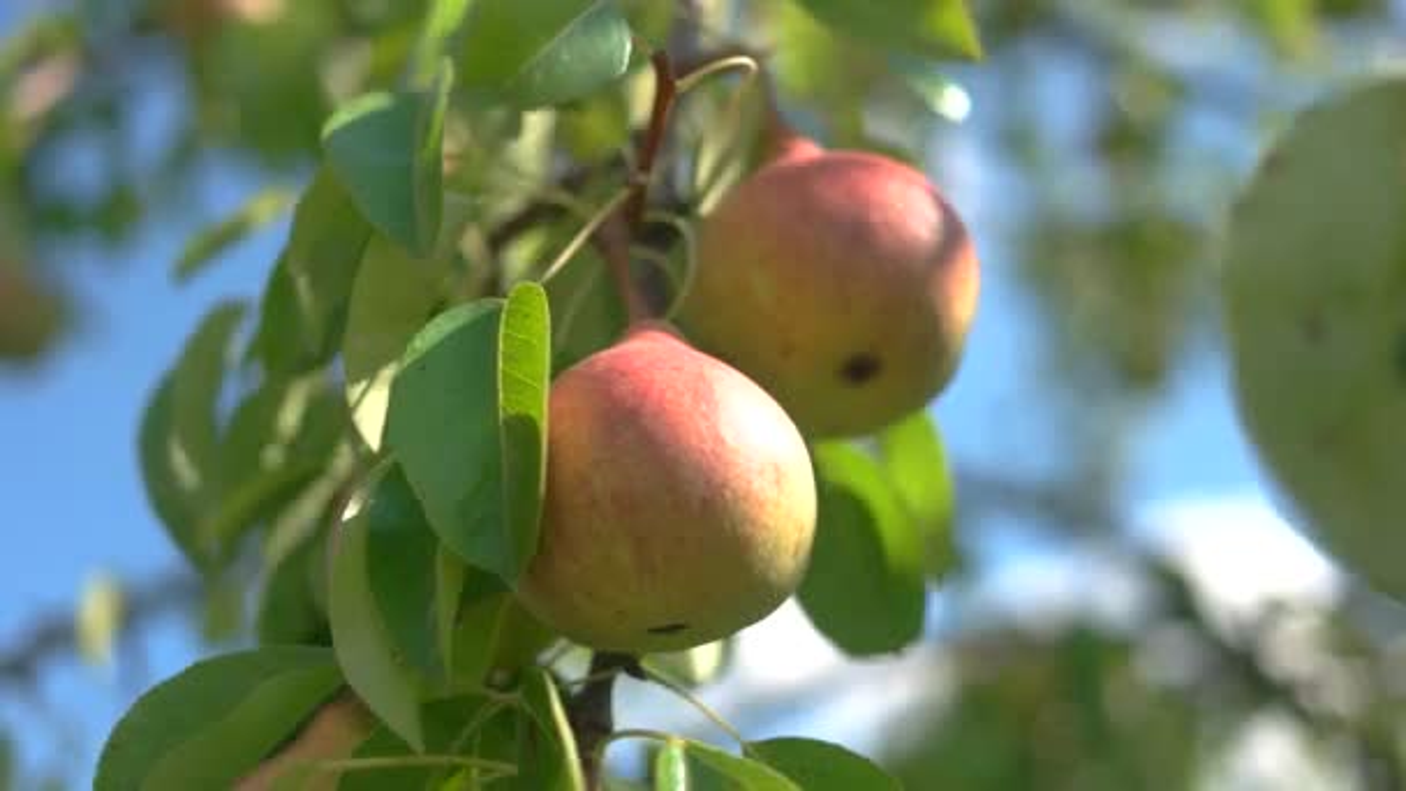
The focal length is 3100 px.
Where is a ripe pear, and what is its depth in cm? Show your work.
Position in the image: (667, 500)
Edges: (646, 653), (685, 343)
Size in pixels = √((685 − 646)² + (653 − 343)²) = 312 px
True size ≈ 6.3 cm
Distance from the camera = focal length × true size / size in pixels = 3100 × 6.3 / 312 = 62.6 cm
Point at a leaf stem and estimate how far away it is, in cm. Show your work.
Position in the image: (697, 704)
Edges: (641, 664), (745, 743)
Size in pixels = √((745 − 641)² + (743 − 664)²) = 131 px
True size ≈ 3.0 cm
Distance from the camera = focal length × true size / size in pixels = 3100 × 3.0 / 131 = 71.0 cm
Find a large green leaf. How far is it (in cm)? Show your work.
Position in the image: (477, 426)
Edges: (477, 301), (477, 565)
Size in pixels = 565 − 301 = 264 px
True size ≈ 5.4 cm
Distance from the camera = focal length × true size / size in pixels = 3100 × 5.4 / 264 = 63.4 cm
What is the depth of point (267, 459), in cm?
83.9
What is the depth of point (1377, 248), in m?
0.65
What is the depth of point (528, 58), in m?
0.68
